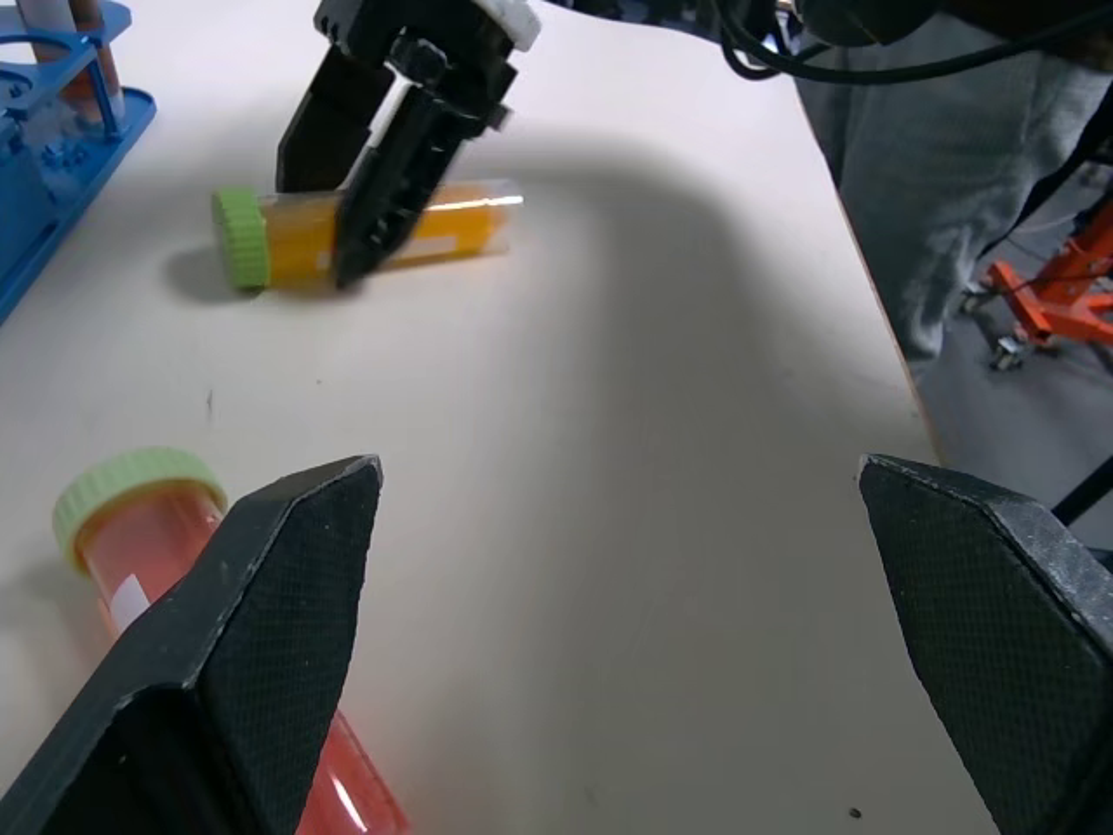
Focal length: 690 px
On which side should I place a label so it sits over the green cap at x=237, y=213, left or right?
Left.
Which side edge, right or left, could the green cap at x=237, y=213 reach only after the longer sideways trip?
Right.
